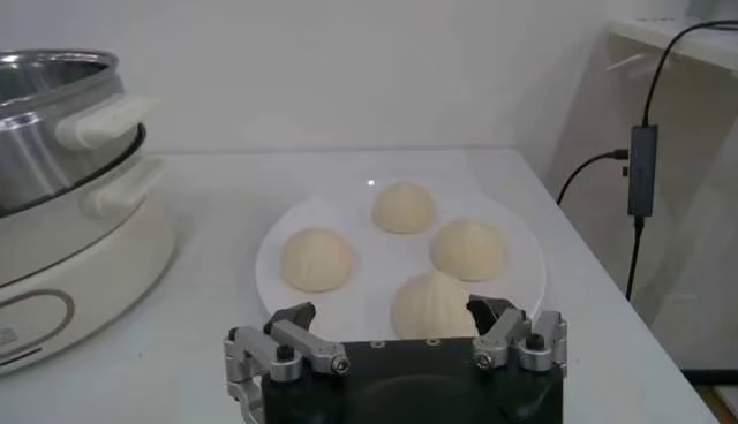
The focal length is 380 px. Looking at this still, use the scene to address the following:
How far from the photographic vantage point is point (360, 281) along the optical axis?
16.31 inches

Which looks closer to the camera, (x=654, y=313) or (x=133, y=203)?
(x=133, y=203)

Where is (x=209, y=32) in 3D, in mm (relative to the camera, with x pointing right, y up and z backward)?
(-261, 298, -604)

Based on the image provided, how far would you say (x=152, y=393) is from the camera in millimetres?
309

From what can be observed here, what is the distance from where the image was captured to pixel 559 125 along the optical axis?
2.220 feet

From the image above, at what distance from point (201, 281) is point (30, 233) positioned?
16.0 centimetres

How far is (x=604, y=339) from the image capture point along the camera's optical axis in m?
0.350

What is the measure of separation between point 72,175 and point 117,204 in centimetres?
3.9

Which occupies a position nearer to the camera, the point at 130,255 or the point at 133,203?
the point at 133,203

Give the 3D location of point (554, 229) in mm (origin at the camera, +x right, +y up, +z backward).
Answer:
(237, -14, -493)

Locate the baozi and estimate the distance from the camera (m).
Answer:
[316, 258], 0.434 m

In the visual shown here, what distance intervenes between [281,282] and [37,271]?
205 mm

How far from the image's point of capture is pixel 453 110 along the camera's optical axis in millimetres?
668

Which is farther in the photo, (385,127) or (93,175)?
(385,127)

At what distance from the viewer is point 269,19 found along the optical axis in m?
0.589

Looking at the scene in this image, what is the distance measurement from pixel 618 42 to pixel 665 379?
512 millimetres

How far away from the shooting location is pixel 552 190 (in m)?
0.756

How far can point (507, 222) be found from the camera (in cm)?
46.8
